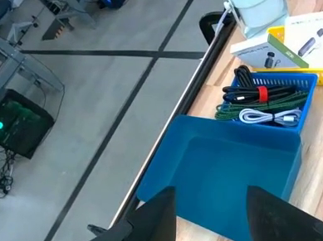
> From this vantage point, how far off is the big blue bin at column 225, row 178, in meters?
Depth: 0.505 metres.
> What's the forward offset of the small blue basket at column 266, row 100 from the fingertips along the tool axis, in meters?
Approximately 0.384 metres.
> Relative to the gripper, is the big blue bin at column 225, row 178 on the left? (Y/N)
N
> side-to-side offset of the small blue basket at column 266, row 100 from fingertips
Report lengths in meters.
0.126 metres right.
